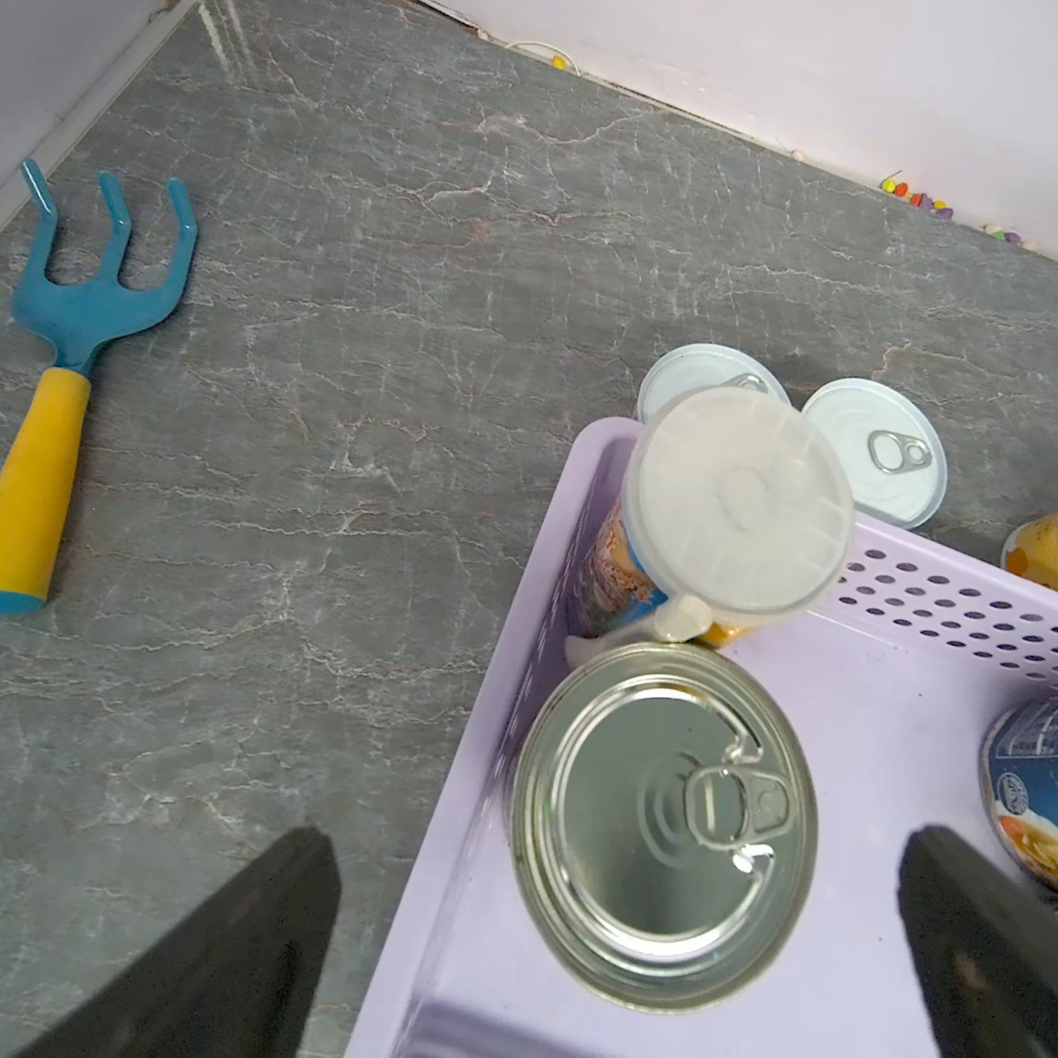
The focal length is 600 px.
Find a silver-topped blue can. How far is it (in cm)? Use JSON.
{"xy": [665, 823], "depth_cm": 14.9}
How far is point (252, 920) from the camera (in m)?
0.083
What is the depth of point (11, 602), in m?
0.237
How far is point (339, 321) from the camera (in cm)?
32.2
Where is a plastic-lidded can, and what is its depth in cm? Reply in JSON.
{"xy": [738, 513], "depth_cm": 16.0}
